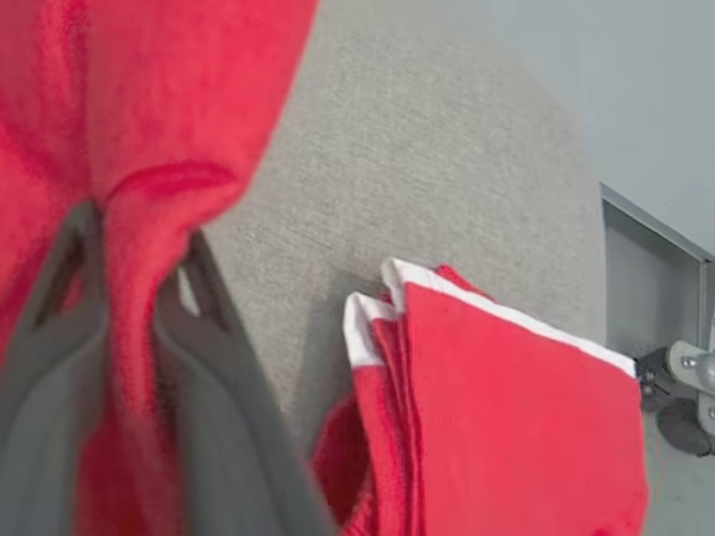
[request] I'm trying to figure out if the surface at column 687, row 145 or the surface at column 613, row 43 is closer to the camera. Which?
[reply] surface at column 613, row 43
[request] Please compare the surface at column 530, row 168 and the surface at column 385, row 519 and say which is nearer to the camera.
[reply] surface at column 385, row 519
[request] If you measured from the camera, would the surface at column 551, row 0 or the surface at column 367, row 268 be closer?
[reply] surface at column 367, row 268
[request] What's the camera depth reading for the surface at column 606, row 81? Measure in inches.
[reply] 30.1
